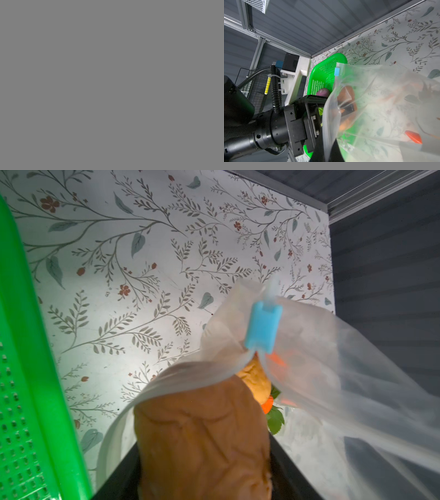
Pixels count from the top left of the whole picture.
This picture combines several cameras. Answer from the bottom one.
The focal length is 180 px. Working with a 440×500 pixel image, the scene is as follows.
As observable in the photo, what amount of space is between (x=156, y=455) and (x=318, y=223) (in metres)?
0.559

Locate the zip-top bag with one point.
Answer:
(341,383)

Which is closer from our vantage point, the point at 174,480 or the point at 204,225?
the point at 174,480

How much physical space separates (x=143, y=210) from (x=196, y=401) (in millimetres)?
259

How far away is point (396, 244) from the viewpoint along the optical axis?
0.458 m

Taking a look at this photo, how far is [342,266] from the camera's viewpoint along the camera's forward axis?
54.9cm

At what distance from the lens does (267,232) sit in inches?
14.53

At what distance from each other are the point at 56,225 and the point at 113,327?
115mm

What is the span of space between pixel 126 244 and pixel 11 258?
13.8 cm

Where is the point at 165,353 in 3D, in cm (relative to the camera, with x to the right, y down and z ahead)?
(-7.6, 2.4, 24.9)

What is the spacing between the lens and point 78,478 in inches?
4.59

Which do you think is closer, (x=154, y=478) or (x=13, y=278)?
(x=154, y=478)

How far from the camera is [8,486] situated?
157 millimetres

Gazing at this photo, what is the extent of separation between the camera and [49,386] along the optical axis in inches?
4.28

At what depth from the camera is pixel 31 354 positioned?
0.344 feet

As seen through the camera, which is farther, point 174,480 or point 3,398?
point 3,398

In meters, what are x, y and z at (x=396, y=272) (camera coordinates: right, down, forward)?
(0.401, -0.135, 0.463)

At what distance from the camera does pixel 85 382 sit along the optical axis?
0.642ft
